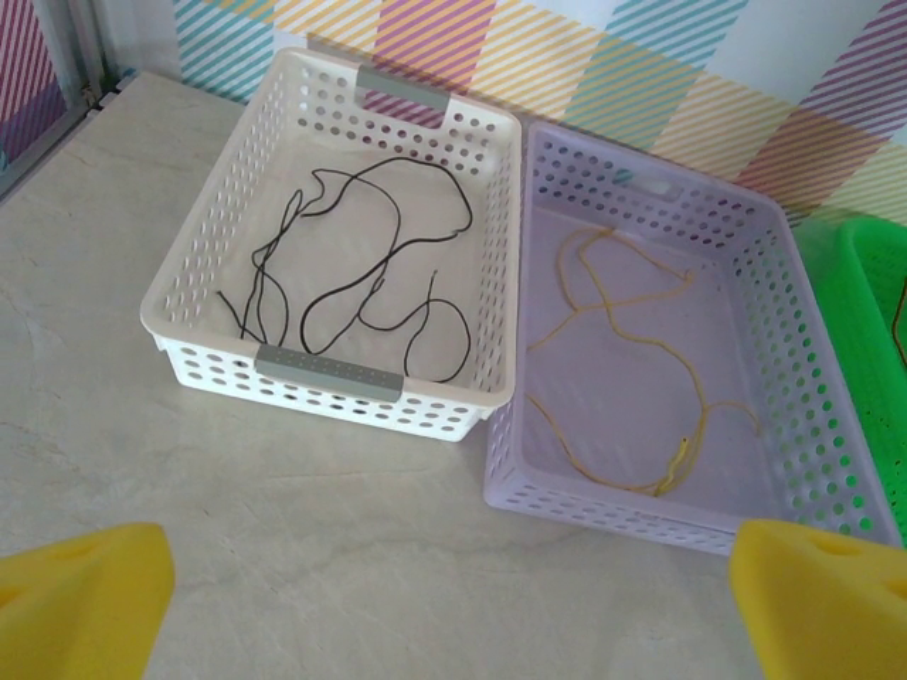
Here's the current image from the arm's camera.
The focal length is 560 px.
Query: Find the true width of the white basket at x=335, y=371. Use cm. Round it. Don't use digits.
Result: Twenty-one centimetres
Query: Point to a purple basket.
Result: x=638, y=513
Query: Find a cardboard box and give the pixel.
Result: No cardboard box visible
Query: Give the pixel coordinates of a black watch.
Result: Not in view
